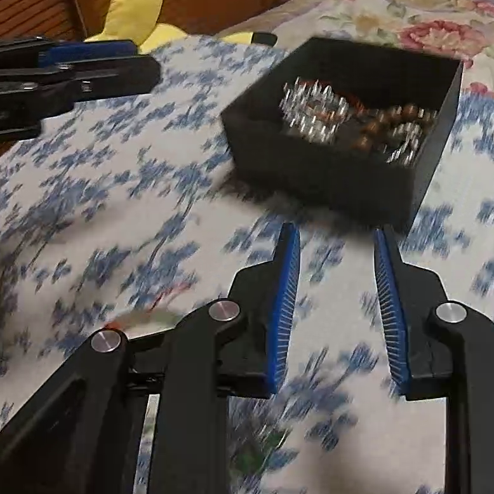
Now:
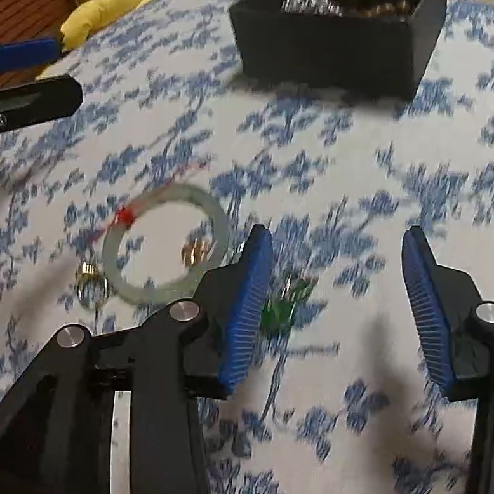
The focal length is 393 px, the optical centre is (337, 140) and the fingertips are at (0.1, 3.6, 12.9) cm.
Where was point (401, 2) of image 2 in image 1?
[410, 107]
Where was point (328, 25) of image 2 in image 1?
[326, 155]
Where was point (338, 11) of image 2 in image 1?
[341, 111]
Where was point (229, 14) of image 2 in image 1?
[222, 114]
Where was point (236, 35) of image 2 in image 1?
[228, 140]
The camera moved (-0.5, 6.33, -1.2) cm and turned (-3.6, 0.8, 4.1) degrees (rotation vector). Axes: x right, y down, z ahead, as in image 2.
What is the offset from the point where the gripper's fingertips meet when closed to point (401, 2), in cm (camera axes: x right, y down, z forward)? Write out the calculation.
Match in image 1: (410, 107)
Lens distortion: too large to triangulate
Estimated depth ≈ 29.6 cm
Right of the camera ≈ 5.1 cm
Down from the camera ≈ -11.0 cm
From the fingertips = (right, down, depth) − fingertips = (5.1, -11.0, 29.6) − (0.1, 3.6, 12.9) = (5.0, -14.6, 16.7) cm
Between the fingers? no
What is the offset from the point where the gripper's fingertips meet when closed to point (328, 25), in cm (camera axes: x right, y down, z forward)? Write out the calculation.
Match in image 1: (326, 155)
Lens distortion: small
With the camera's turn undone = (326, 155) rotated by (3.6, -0.8, -4.1) degrees = (321, 131)
Shift in y = 131 − 25 = 106 px
Pixels from centre = 131 − 140 = -9 px
Depth = (focal length × move down − pixels from centre × move ahead) ÷ shift = (393 × 6.33 − (-9) × (-1.2)) ÷ 106 = (2487.69 − 10.8) ÷ 106 = 2476.89 ÷ 106 = 23.4 cm
Right of the camera ≈ -0.5 cm
Down from the camera ≈ -7.1 cm
From the fingertips = (right, down, depth) − fingertips = (-0.5, -7.1, 23.4) − (0.1, 3.6, 12.9) = (-0.6, -10.7, 10.5) cm
Between the fingers? no
